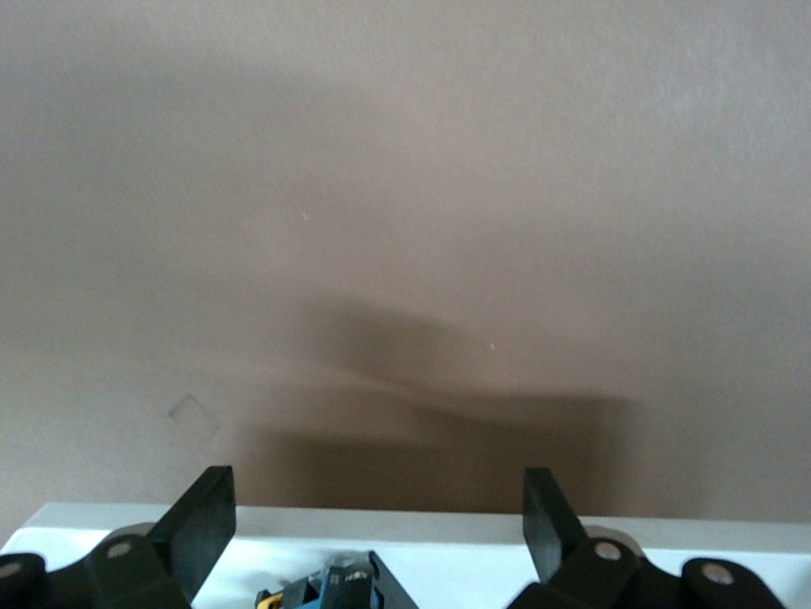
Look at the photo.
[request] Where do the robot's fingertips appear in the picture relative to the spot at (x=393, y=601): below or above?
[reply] Above
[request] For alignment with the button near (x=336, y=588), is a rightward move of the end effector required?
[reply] No
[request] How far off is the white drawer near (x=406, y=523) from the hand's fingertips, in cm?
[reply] 2 cm
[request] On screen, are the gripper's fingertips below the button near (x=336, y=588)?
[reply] No
